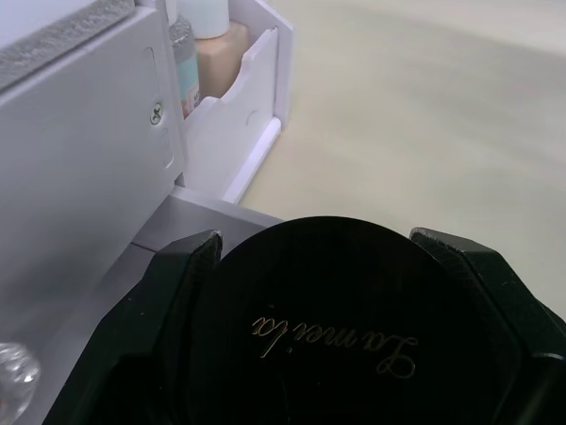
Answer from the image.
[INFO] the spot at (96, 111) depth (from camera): 81 mm.
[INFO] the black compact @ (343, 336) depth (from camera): 65 mm.
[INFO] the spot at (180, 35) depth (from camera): 146 mm.
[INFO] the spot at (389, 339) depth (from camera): 64 mm.
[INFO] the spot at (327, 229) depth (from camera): 76 mm.
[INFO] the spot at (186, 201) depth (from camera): 121 mm.
